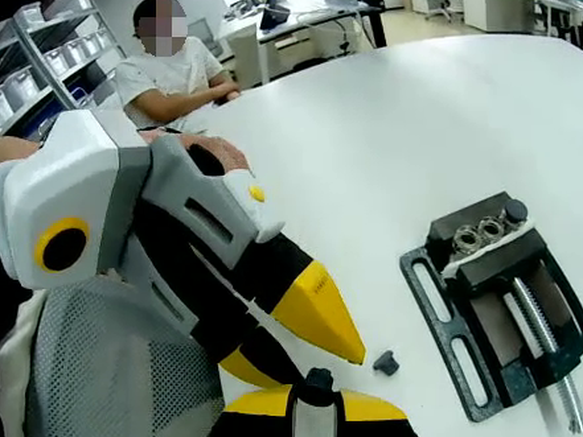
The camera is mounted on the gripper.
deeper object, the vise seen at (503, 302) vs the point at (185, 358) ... The point at (185, 358).
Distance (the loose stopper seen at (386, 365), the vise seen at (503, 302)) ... 9.9 cm.
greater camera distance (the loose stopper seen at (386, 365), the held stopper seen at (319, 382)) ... The loose stopper.
